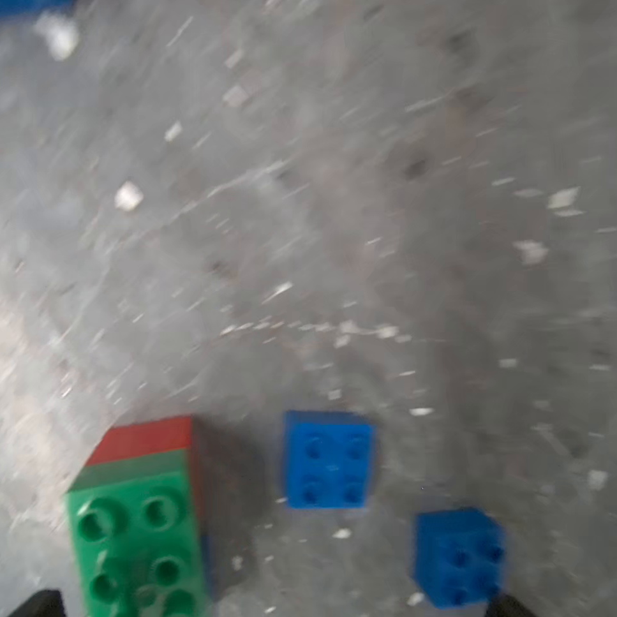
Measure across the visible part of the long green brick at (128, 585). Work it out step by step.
Physical size: about 3.2 cm
Edge pixels: (83, 593), (205, 572)
Size in the image = sqrt((205 - 83)^2 + (593 - 572)^2) = 124 px
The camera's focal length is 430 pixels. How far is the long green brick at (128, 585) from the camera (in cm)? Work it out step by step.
Distance = focal length * physical size / size in the image = 430 * 3.2 / 124 = 11.1 cm
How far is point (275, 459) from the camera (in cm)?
18.1
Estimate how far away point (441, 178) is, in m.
0.176
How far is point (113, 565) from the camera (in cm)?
11.5
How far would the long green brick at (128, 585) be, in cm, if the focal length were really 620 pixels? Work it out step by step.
Distance = focal length * physical size / size in the image = 620 * 3.2 / 124 = 16.0 cm
